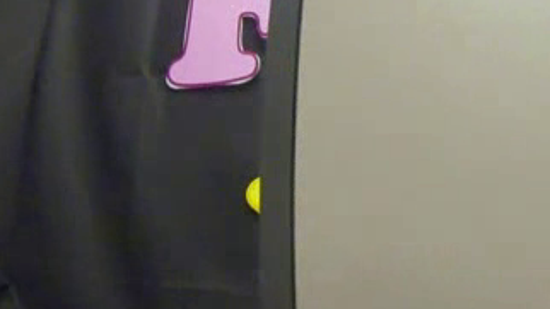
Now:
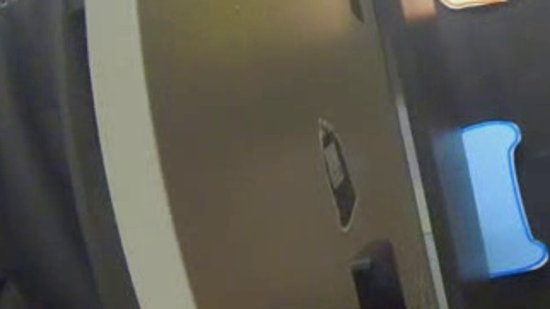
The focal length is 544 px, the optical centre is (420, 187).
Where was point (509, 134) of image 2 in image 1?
out of view
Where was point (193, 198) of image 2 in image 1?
moved
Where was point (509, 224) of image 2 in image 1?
out of view
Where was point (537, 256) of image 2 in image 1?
out of view
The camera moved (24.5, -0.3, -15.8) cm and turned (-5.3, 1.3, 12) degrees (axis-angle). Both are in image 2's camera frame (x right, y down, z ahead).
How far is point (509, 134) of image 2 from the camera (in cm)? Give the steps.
In image 1: out of view, so can't triangulate
Depth by eye ≈ 91.4 cm
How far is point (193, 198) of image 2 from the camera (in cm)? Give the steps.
In image 1: it moved, so can't triangulate
Depth by eye ≈ 14.5 cm
